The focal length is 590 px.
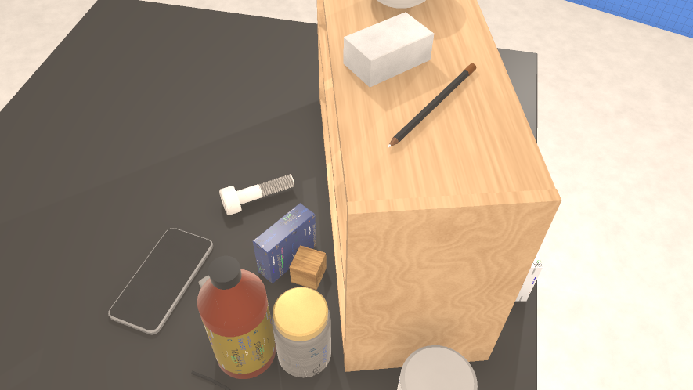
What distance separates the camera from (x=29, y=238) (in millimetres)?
794

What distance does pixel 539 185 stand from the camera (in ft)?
1.553

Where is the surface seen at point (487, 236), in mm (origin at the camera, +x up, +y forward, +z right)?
(-34, 492, 118)

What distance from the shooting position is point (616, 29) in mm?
2563

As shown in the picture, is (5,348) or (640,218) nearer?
(5,348)

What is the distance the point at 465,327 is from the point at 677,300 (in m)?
1.374

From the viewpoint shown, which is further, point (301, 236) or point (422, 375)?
point (301, 236)

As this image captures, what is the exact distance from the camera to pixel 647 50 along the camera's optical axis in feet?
8.095

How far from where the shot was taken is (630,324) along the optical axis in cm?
164.8

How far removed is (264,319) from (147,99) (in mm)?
531

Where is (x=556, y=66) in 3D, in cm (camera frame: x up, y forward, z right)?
(52.4, 239.2, 85.4)

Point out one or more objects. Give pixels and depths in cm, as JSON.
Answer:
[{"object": "box", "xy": [284, 242], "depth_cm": 71.7}, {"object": "cube", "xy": [308, 267], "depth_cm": 72.8}, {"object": "bolt", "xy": [252, 193], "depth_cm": 81.5}, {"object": "bottle", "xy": [237, 319], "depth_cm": 57.5}]

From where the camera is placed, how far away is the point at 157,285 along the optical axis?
740 millimetres

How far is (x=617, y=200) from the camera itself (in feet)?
6.358

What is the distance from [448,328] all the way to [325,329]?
0.129 meters

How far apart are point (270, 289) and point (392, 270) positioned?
27.1 centimetres

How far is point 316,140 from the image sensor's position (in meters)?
0.920
